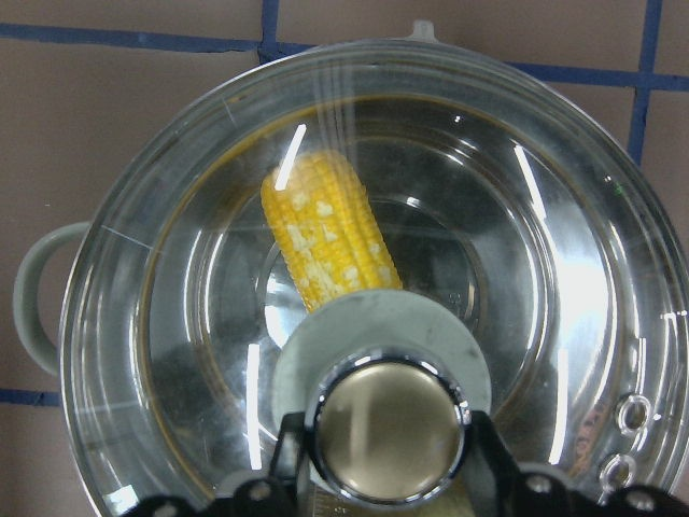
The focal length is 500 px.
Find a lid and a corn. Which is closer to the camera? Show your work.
Lid: pixel (538, 280), depth ≈ 25.1 cm
Corn: pixel (328, 231), depth ≈ 22.7 cm
Comparison: 22.7 < 25.1
Closer: corn
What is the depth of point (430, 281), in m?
0.281
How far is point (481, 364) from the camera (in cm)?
15.9
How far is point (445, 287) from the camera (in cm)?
28.2
